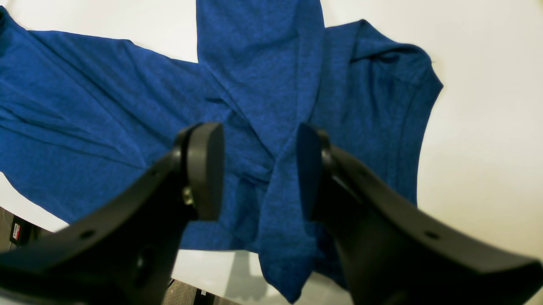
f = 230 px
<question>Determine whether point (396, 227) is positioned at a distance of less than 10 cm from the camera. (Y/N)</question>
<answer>Y</answer>
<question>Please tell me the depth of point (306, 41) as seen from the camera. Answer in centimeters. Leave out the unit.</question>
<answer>20.3</answer>
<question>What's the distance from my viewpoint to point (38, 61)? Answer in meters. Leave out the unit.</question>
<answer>0.264</answer>
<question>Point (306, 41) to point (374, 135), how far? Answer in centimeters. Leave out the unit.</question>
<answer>10.0</answer>
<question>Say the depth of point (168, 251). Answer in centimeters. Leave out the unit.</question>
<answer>7.9</answer>
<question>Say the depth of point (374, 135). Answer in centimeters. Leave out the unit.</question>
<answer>19.2</answer>
